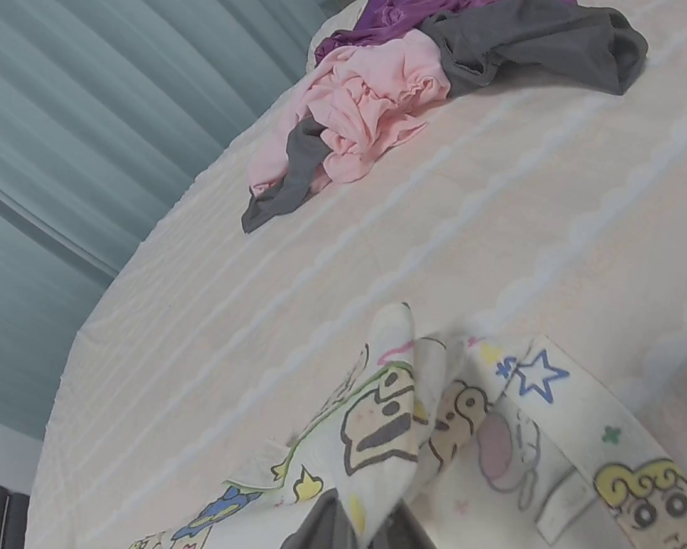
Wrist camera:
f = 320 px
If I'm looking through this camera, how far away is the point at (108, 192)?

About 50.3 in.

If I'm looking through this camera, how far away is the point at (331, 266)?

About 11.1 in.

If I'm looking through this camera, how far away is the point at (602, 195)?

About 6.5 in.

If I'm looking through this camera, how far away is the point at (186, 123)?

About 50.7 in.

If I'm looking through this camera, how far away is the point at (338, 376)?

About 8.2 in.

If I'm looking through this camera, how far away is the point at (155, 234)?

About 41.9 in.

